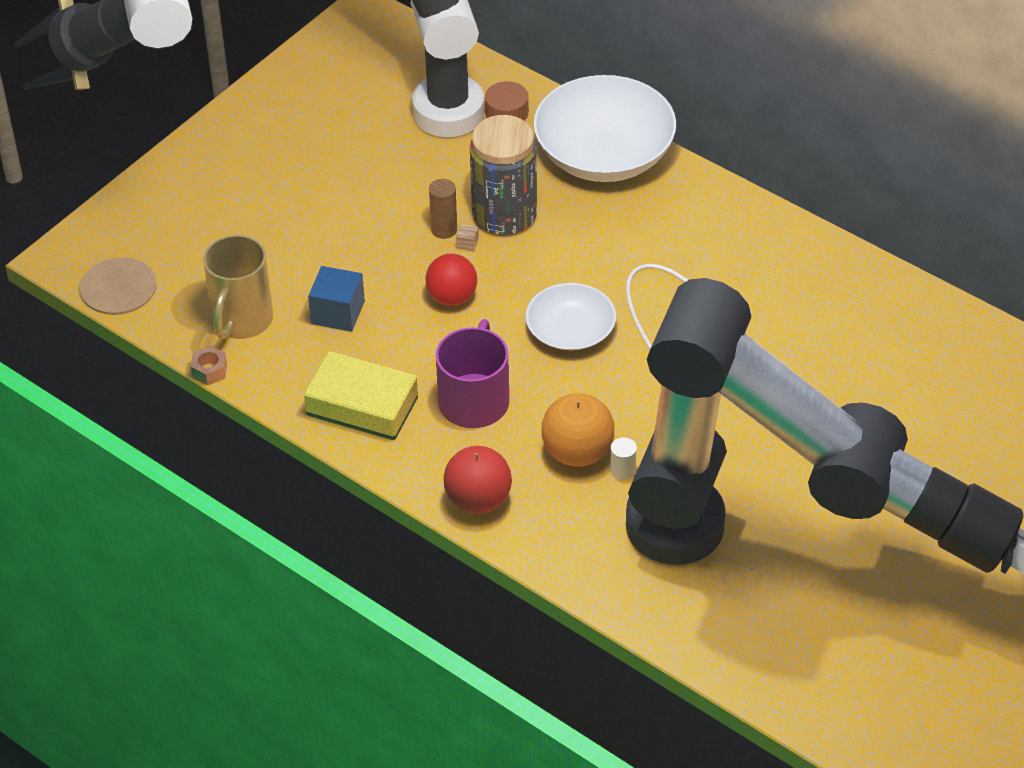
The coaster at <118, 286> nearer to the lens than the point at <568, 674>? yes
The point at <855, 437> nearer to the lens than the cylinder at <443, 208>? yes
Is distance camera to the nut at <210, 372> smaller than 630 centimetres? yes
Depth to the mug at <238, 287>, please. Report lengths in cm. Spell it out. two hundred ninety-nine centimetres
Using depth, how far is the nut at <210, 372> from the coaster at <118, 286>? Report lengths in cm. Spell it out. twenty centimetres
